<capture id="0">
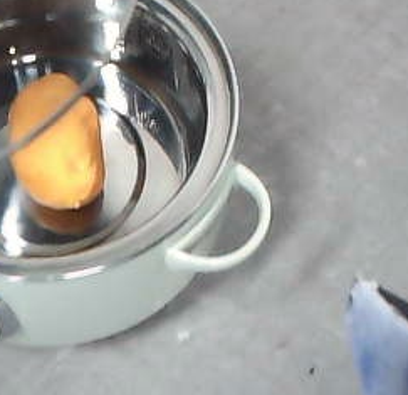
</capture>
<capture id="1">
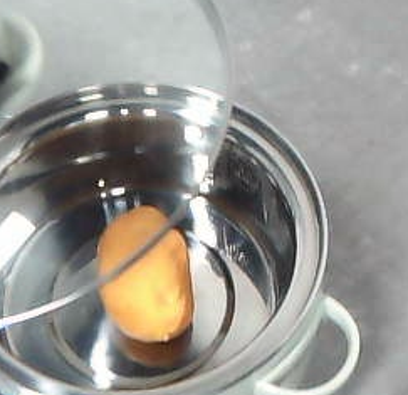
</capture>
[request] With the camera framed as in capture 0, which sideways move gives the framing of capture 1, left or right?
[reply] Left
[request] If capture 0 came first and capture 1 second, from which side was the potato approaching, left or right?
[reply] Left
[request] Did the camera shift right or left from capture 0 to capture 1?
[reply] Left
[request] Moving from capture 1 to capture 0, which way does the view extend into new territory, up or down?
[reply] Down
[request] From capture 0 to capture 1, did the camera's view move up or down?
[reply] Up
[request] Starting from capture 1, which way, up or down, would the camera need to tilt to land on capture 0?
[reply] Down
